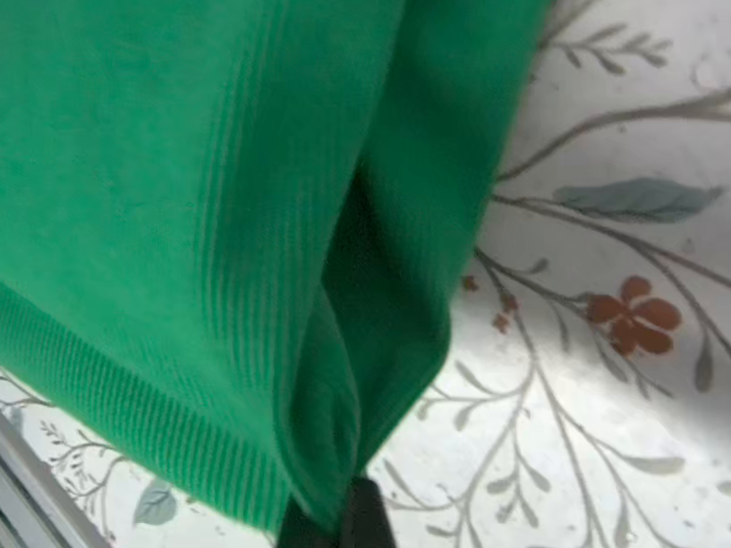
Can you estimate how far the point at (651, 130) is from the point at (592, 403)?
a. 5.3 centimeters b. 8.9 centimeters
a
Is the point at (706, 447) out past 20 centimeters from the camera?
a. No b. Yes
a
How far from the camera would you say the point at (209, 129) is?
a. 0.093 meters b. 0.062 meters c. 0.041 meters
a
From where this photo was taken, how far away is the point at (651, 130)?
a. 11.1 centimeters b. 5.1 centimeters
a
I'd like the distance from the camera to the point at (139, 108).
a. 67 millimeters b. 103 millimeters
b
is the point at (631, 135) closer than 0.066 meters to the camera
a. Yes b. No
b
